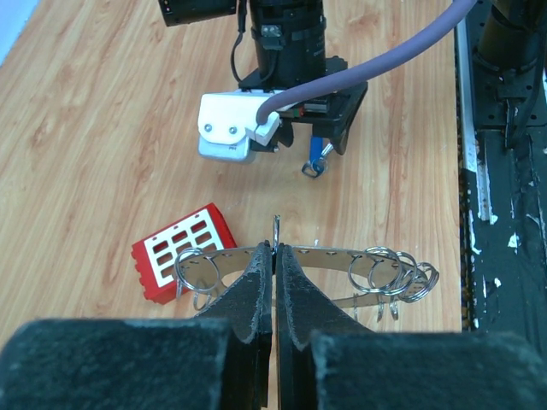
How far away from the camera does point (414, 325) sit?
328 mm

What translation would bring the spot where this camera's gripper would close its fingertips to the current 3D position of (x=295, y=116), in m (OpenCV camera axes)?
(0.016, -0.087, 0.137)

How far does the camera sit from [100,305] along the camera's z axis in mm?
397

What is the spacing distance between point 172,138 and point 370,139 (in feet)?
0.81

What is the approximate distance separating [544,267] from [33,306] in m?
0.52

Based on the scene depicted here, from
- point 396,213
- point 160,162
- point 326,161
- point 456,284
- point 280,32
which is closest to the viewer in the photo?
point 280,32

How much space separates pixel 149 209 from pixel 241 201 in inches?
4.41

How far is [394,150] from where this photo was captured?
40.6cm

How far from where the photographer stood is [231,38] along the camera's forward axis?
0.54 m

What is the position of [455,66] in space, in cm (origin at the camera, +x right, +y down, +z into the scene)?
(22.2, -16.9, 44.6)

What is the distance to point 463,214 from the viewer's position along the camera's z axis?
0.37 meters

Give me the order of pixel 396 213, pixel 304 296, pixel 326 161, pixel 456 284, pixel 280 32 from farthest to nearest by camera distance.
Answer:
pixel 326 161
pixel 396 213
pixel 456 284
pixel 280 32
pixel 304 296

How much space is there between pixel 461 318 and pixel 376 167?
0.17m

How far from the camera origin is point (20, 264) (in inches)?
17.36

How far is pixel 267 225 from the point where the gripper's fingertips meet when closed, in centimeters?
24.9

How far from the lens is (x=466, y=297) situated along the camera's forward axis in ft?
1.09

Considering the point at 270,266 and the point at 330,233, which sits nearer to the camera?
the point at 270,266

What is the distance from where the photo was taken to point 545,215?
34.1 centimetres

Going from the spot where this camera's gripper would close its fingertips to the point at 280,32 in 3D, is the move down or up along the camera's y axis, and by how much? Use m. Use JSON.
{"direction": "up", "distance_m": 0.145}

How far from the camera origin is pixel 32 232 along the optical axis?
45.8 centimetres

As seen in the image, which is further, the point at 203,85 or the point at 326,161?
the point at 203,85

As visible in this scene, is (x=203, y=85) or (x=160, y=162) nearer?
(x=160, y=162)

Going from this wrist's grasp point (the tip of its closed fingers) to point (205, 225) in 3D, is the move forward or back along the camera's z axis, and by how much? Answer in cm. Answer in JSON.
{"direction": "forward", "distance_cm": 22.6}

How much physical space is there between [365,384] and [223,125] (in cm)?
23.8

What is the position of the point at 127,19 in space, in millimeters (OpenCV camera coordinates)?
(-240, -306, 608)

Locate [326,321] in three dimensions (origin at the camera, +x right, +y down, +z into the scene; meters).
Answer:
(0.011, 0.024, 0.077)

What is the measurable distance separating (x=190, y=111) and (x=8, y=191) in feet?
0.88
